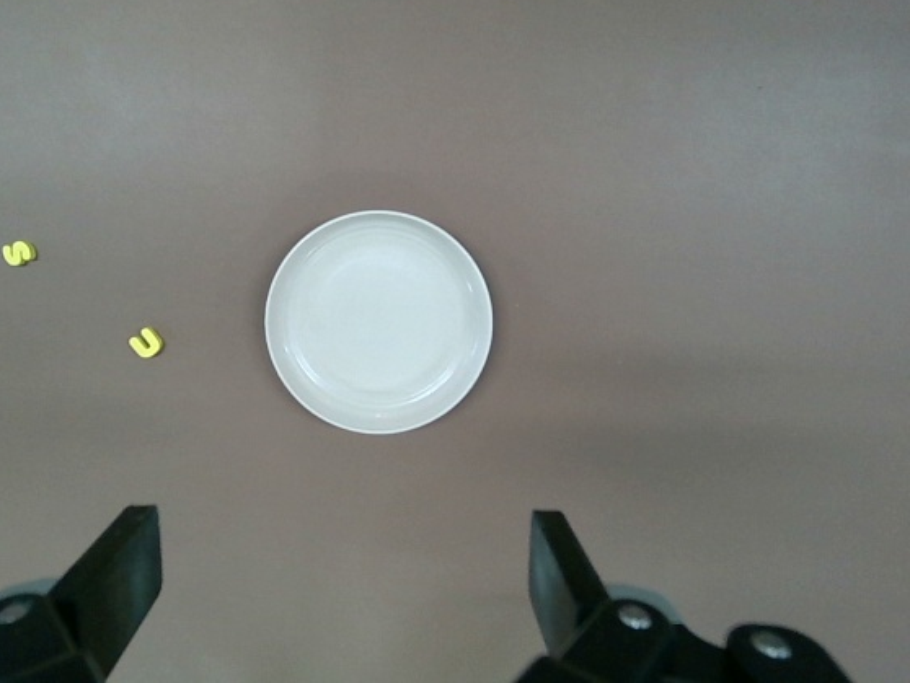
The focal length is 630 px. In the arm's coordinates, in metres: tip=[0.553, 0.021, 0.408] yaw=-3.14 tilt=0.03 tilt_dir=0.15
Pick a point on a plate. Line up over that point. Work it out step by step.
Plate: at (379, 312)
Going straight down, the gripper lands at: (389, 306)
Error right in the picture ≈ -0.009 m
Error up in the picture ≈ -0.006 m
Picture right, in the arm's axes = (cos(yaw), sin(yaw)) = (cos(-3.14), sin(-3.14)) = (-1.000, -0.002)
Picture up, in the arm's axes = (-sin(yaw), cos(yaw)) = (0.002, -1.000)
Move = error right · picture right + error up · picture up = -0.009 · (-1.000, -0.002) + (-0.006) · (0.002, -1.000) = (0.009, 0.006) m
New position = tip + move = (0.553, 0.021) + (0.009, 0.006) = (0.562, 0.027) m
Length of the move = √(0.009² + 0.006²) = 0.011 m
Lined up before moving (within 0.02 m)? 0.011 < 0.02, so yes
